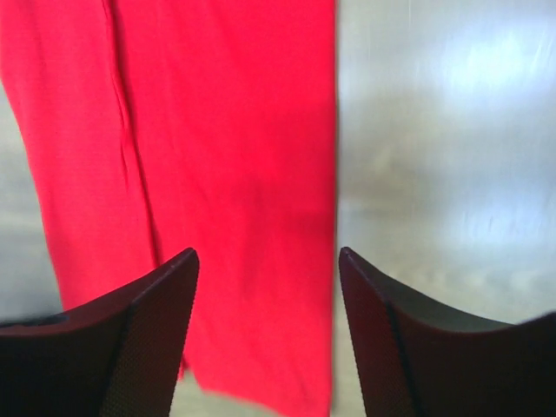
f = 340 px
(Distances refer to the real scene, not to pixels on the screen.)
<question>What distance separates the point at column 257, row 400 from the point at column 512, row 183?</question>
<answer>24.1 cm</answer>
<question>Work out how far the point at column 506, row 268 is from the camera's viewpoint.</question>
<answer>18.5 cm</answer>
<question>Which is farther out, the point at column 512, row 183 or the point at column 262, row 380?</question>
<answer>the point at column 262, row 380</answer>
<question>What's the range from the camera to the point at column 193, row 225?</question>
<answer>24.6 cm</answer>
